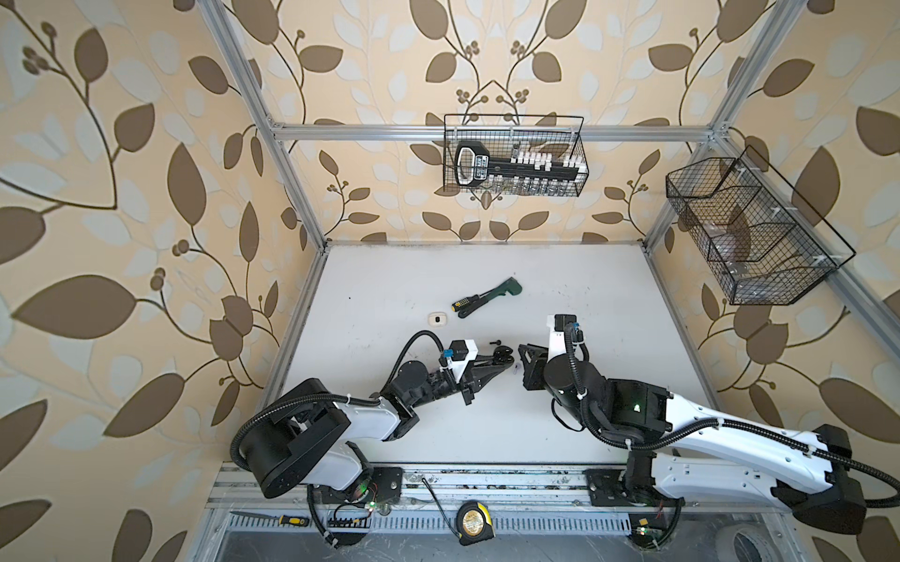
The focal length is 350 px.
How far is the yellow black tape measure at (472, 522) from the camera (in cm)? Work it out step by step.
Endpoints: (454, 528), (491, 516)
Physical size ≈ 7.6 cm
Size in the image = √((491 − 454)² + (528 − 516)²) = 39 px
Distance from the camera = focal length × physical size / size in the image = 350 × 7.6 / 39 = 68.2 cm
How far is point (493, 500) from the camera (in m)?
0.744
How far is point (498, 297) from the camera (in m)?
1.079
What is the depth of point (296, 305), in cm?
112.0
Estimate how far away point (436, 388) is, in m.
0.669
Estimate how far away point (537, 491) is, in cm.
75.8
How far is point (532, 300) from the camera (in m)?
1.075
